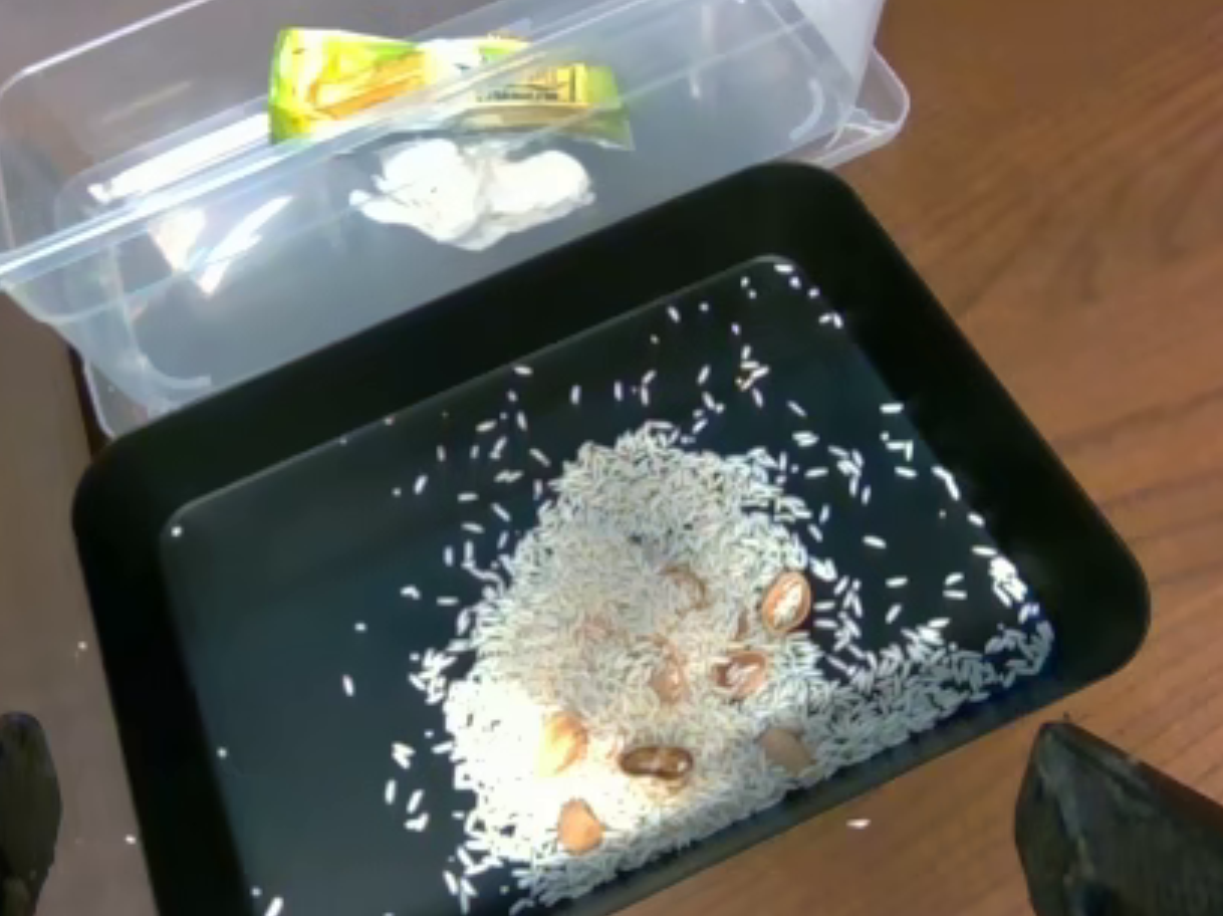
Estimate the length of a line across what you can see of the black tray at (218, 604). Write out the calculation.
Actual size ≈ 27.1 cm
Edge pixels: (133, 785), (1002, 388)
Size in the image = sqrt((1002 - 133)^2 + (785 - 388)^2) = 955 px
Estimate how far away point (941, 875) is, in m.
0.260
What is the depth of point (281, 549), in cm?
32.5
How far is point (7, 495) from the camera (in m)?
0.348
